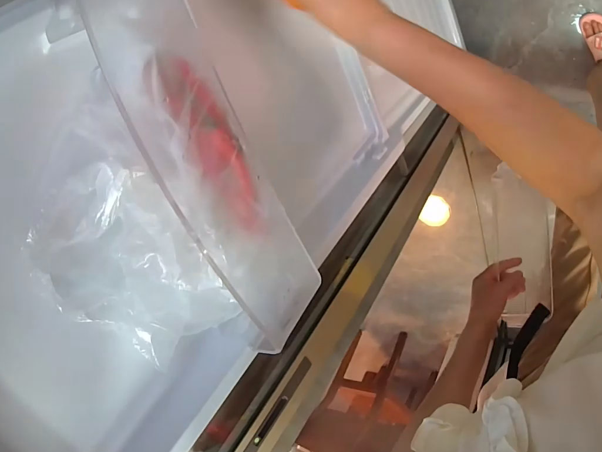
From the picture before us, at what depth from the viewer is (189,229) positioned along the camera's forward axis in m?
0.19

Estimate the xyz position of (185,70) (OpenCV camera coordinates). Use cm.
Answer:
(-7.1, -8.8, 18.9)

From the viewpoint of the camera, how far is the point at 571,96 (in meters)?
0.80

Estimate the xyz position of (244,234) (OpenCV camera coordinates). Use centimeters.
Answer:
(-3.6, 0.6, 22.8)

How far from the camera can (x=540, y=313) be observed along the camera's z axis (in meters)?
0.40

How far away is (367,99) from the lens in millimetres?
453

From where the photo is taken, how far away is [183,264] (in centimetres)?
19.9

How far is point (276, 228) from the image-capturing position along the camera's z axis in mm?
246

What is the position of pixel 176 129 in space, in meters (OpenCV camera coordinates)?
(-0.071, -0.052, 0.187)

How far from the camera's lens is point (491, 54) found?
842mm

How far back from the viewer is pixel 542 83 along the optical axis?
0.82 metres

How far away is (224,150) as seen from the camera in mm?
211
